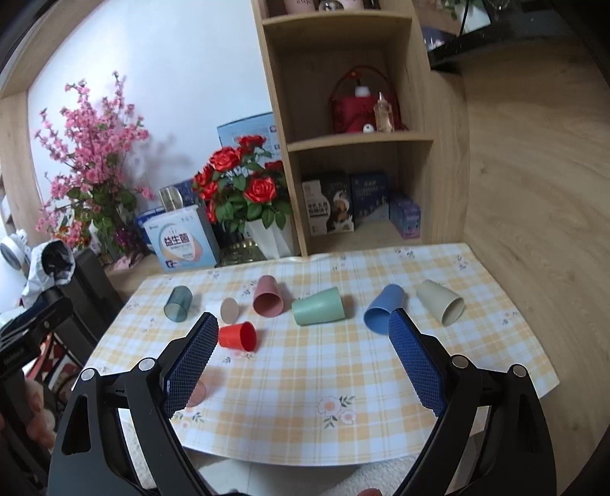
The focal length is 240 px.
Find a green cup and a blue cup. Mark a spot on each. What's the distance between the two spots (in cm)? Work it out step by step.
Green cup: at (323, 307), depth ≈ 47.1 cm
Blue cup: at (390, 298), depth ≈ 43.6 cm
Offset across the image ≈ 13.4 cm
Depth offset = 47.1 - 43.6 = 3.5 cm
Total distance = sqrt(offset across the image^2 + depth offset^2) = sqrt(13.4^2 + 3.5^2) = 13.8 cm
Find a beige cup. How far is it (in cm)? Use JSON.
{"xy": [445, 305], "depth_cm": 38.7}
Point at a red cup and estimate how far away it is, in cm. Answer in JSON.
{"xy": [240, 336], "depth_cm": 42.9}
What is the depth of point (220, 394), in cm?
37.0
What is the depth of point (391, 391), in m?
0.326
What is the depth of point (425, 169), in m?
0.622
